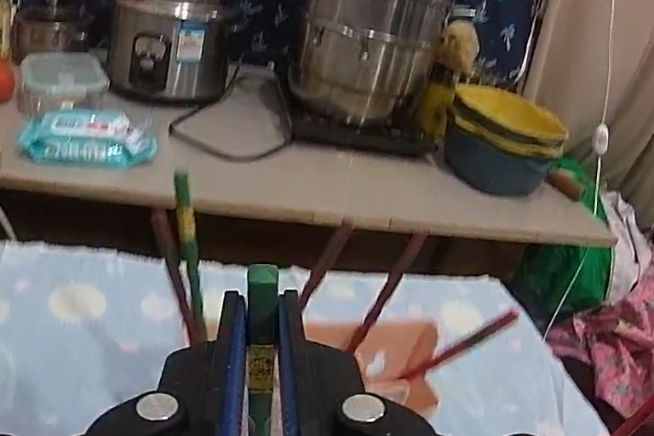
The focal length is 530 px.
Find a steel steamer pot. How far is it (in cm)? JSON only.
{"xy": [367, 38], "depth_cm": 84.8}
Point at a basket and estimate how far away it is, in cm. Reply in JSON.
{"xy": [410, 358], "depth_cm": 37.9}
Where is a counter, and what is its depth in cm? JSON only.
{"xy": [303, 187], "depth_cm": 78.6}
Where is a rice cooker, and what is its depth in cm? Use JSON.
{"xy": [171, 43], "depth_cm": 90.2}
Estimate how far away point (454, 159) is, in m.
0.929
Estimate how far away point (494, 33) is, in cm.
112.9
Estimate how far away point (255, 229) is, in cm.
82.6
